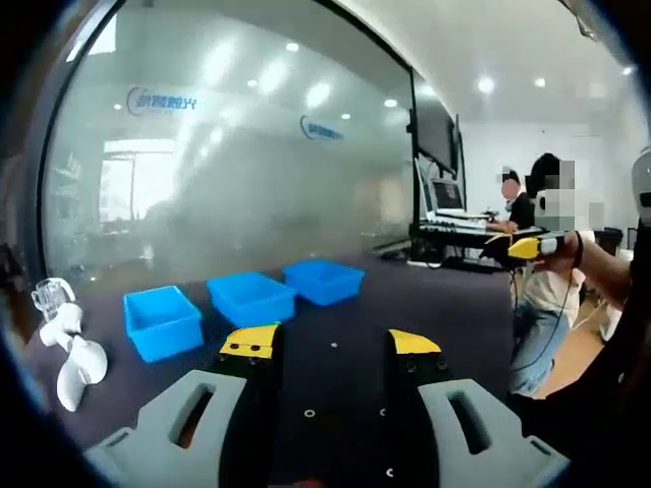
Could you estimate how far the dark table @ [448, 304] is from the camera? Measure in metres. 0.388
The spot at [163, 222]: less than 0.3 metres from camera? No
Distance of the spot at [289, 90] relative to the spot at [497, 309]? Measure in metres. 0.946
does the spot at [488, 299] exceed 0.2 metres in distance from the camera Yes
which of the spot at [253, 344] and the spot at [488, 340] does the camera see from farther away spot at [488, 340]
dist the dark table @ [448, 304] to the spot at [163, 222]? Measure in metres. 0.731
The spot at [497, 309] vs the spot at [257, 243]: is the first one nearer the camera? Yes
